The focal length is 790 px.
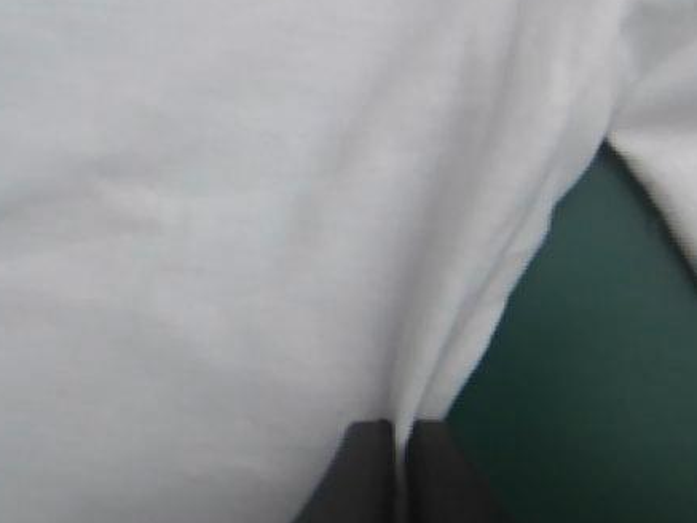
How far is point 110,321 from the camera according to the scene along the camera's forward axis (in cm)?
13.9

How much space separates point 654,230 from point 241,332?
7.3 cm

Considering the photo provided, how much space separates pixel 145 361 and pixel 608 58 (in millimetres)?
94

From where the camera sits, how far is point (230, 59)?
143mm

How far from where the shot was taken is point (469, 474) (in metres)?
0.10

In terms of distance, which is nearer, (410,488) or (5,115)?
(410,488)

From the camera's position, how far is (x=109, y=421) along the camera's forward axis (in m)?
0.14

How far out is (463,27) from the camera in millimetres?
138

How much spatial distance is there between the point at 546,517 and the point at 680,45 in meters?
0.08

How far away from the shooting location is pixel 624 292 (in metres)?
0.13

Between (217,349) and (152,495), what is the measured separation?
0.03m

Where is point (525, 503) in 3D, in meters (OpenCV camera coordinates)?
(0.030, 0.041, 0.133)

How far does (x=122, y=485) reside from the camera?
137 mm

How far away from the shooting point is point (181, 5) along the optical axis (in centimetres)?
14.5

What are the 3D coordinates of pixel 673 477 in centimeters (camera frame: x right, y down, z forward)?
(5.4, 3.6, 13.0)

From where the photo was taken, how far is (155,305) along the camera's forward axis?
5.46 inches

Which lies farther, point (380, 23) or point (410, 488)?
point (380, 23)

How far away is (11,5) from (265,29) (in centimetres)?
4.6

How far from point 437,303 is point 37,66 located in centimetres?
8.3

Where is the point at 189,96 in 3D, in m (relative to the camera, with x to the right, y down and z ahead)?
(-0.028, -0.029, 0.143)
